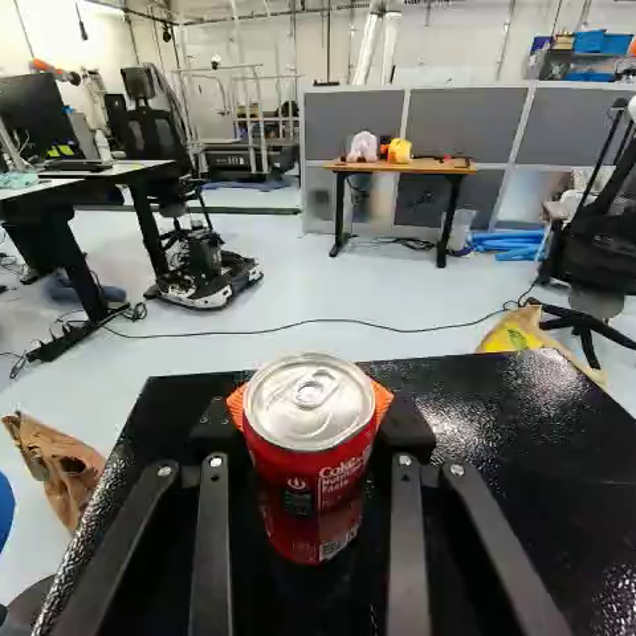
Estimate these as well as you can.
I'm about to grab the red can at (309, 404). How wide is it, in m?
Around 0.053 metres
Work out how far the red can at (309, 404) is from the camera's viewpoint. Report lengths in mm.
Around 133 millimetres
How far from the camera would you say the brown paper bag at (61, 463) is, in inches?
Around 31.2 inches
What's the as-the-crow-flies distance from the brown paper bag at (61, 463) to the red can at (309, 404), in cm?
Around 96.0 centimetres
